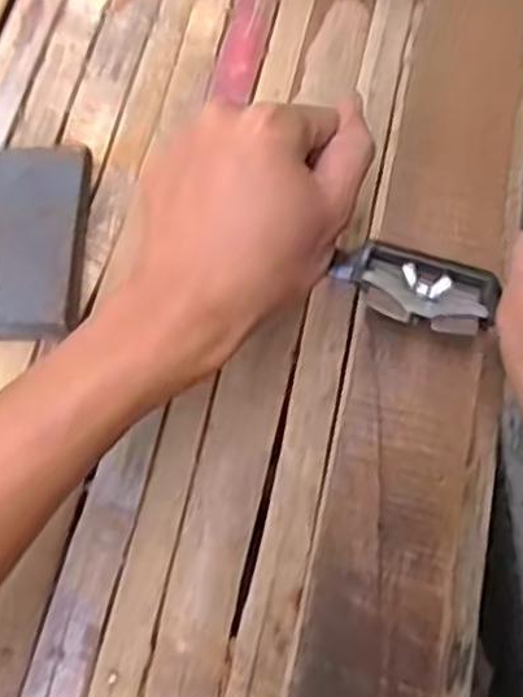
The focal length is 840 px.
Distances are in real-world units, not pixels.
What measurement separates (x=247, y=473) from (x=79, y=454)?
0.105m

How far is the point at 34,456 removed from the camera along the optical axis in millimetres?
279

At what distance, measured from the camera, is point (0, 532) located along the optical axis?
0.899ft

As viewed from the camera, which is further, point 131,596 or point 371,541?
point 131,596

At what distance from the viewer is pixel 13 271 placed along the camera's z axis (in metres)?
0.371

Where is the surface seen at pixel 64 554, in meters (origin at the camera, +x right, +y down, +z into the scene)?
(-0.083, 0.086, 0.366)

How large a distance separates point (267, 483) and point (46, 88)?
0.764 ft

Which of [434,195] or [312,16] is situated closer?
[434,195]

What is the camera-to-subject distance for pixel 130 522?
1.204 ft

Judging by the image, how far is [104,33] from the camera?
0.440 m

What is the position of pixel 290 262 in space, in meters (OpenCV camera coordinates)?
(0.011, -0.032, 0.314)

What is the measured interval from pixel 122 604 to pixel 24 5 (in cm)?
31.0

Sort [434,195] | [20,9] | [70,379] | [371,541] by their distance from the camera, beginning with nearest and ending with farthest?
1. [70,379]
2. [371,541]
3. [434,195]
4. [20,9]

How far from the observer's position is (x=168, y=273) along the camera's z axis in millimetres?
310

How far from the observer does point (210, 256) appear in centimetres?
30.8

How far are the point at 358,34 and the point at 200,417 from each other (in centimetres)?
22.1

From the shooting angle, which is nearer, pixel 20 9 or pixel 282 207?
pixel 282 207

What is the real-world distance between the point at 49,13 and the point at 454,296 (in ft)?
0.895

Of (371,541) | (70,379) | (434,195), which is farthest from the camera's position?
(434,195)

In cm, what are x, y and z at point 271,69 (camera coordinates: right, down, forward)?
(0.6, -14.8, 43.5)

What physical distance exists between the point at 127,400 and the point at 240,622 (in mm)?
117

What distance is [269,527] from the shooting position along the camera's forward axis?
1.205 feet

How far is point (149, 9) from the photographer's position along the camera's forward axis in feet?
1.458
